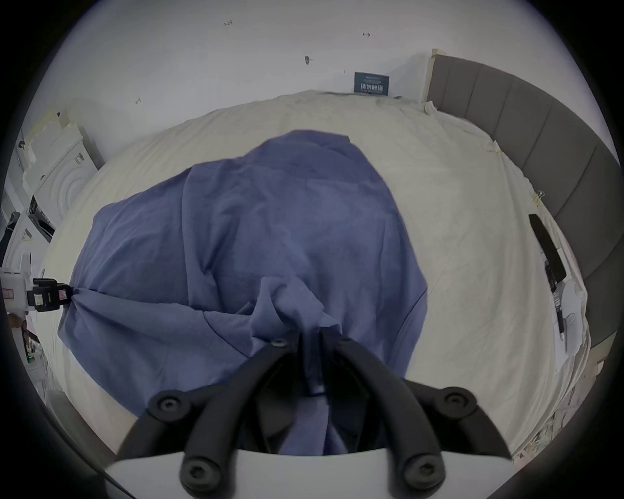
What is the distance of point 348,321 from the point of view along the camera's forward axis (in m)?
0.139

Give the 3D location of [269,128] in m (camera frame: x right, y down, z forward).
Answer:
(-0.097, -0.274, 0.352)

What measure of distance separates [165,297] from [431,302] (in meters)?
0.272

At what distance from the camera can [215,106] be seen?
675mm

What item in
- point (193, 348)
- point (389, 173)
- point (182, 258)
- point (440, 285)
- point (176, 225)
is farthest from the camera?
point (389, 173)

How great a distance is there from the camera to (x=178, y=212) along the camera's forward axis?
213mm

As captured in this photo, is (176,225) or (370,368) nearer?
(370,368)

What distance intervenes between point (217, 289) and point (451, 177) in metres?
0.367

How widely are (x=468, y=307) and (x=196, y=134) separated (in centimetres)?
70.8

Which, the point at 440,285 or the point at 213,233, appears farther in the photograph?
the point at 213,233

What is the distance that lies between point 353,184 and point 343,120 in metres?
0.275

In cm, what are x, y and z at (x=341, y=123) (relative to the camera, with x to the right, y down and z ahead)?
(6.5, -28.5, 35.0)

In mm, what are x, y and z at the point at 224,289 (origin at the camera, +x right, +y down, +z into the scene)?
(-83, 38, 159)

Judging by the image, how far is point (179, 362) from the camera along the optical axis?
12.4 centimetres

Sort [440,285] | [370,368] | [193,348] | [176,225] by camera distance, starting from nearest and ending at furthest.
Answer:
1. [370,368]
2. [193,348]
3. [440,285]
4. [176,225]

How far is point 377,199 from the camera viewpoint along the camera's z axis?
195 millimetres

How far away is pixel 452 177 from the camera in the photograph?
9.22 inches

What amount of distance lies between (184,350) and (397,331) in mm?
191

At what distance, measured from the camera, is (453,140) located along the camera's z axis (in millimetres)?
320

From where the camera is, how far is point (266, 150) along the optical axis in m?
0.239

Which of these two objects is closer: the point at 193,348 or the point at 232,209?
the point at 193,348

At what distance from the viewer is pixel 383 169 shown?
0.243 meters

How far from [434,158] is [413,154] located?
45 mm
